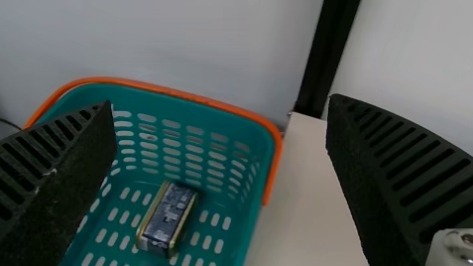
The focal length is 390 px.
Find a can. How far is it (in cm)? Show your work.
Position in the image: (168, 217)
Edges: (150, 251), (181, 182)
Size in the image = √((181 − 150)² + (251 − 182)²) = 76 px
Real size ≈ 9.8 cm
Depth = focal length × real size ÷ size in the image = 390 × 9.8 ÷ 76 = 50.3 cm
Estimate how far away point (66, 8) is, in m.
0.594
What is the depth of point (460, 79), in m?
0.474
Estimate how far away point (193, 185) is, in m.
0.565
